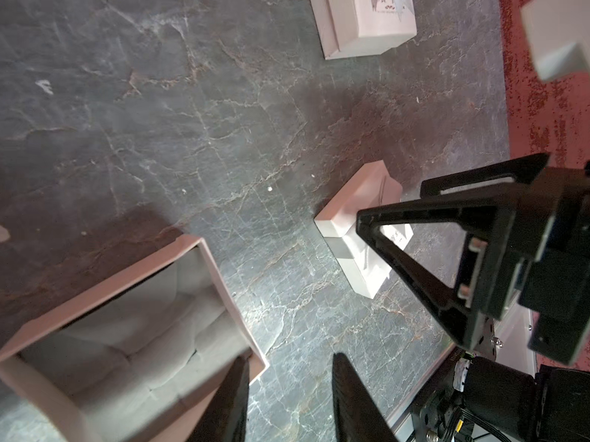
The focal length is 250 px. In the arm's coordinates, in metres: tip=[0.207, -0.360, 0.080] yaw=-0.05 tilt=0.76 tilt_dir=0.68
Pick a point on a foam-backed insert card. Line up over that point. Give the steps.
Foam-backed insert card: at (372, 188)
Going straight down, the gripper lands at: (235, 324)
Offset right in the image ≈ 0.110 m
Offset up in the image ≈ 0.077 m
Image right, in the arm's axes = (cos(yaw), sin(yaw)) = (cos(-0.05), sin(-0.05)) = (0.999, -0.050)
Image up, in the arm's axes = (-sin(yaw), cos(yaw)) = (0.050, 0.999)
Move = offset right × image right + offset up × image up = 0.110 × (0.999, -0.050) + 0.077 × (0.050, 0.999) = (0.114, 0.071) m
New position = tip + move = (0.207, -0.360) + (0.114, 0.071) = (0.321, -0.289) m
Length of the move = √(0.114² + 0.071²) = 0.134 m
Lined up already (within 0.02 m)? 0.134 ≥ 0.02, so no
